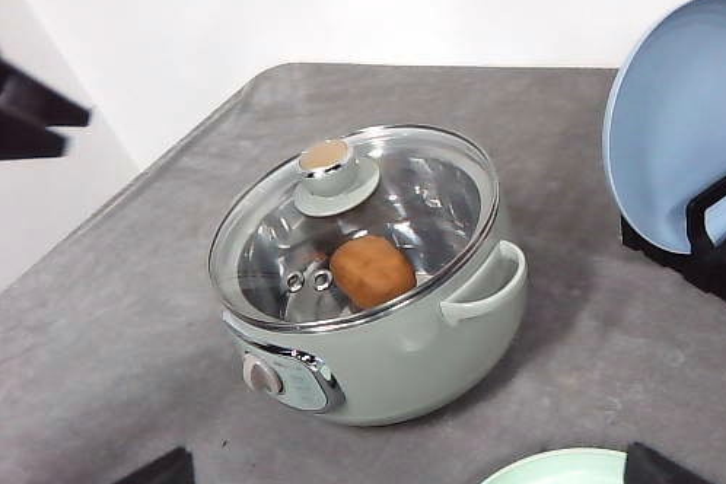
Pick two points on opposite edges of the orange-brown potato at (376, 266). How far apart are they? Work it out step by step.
True size ~ 6.0 cm
Opposite edges: (338, 286), (401, 254)
Size in pixels = sqrt((401 - 338)**2 + (286 - 254)**2) = 71 px
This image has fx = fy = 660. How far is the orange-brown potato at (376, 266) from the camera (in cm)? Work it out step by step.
Depth = focal length * true size / size in pixels = 660 * 6.0 / 71 = 55.8 cm
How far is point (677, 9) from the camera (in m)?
0.482
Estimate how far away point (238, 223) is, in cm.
54.9
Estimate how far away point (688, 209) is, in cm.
51.7
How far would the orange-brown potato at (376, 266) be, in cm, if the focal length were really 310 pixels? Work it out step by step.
Depth = focal length * true size / size in pixels = 310 * 6.0 / 71 = 26.2 cm
